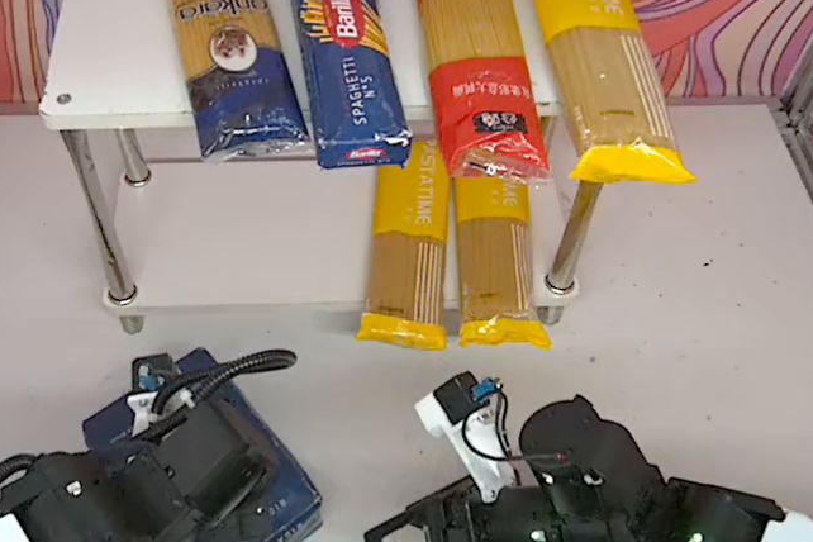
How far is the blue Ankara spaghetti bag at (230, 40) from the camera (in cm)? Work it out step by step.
Edge pixels: (184, 49), (277, 31)
Actual size ~ 8.0 cm
Size in the image = sqrt((277 - 184)**2 + (49 - 31)**2) = 95 px
Focal length ~ 930 px
Distance from the camera = focal length * actual size / size in the image = 930 * 8.0 / 95 = 78.3 cm
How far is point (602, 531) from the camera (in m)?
0.602
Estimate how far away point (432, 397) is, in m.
0.716
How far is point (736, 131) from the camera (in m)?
1.252
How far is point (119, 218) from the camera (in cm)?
104.9
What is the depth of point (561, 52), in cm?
76.5
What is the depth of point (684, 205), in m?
1.139
